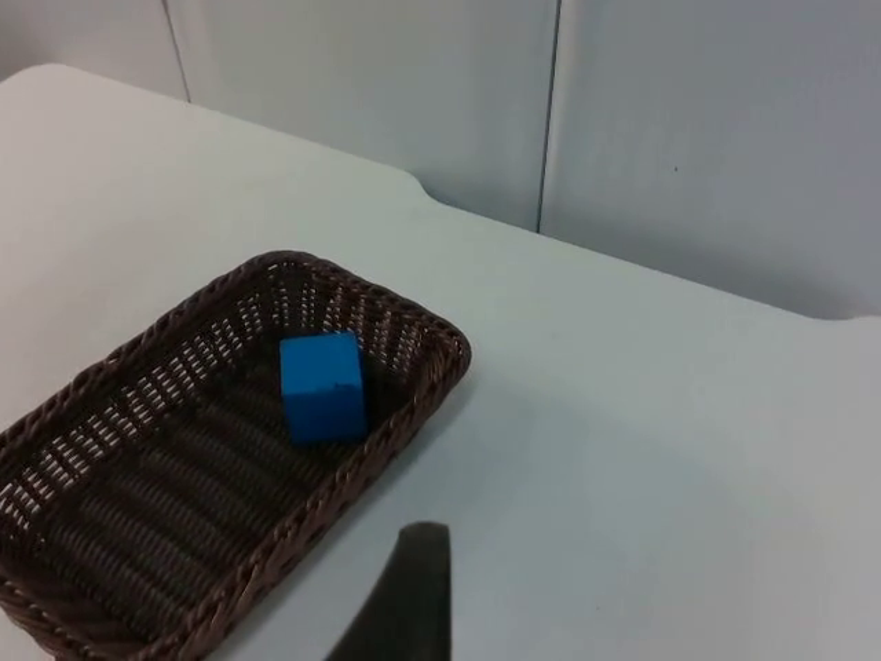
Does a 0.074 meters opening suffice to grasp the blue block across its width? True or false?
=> true
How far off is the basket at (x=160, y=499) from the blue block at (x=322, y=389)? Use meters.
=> 0.124 meters
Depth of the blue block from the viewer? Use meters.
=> 0.513 meters
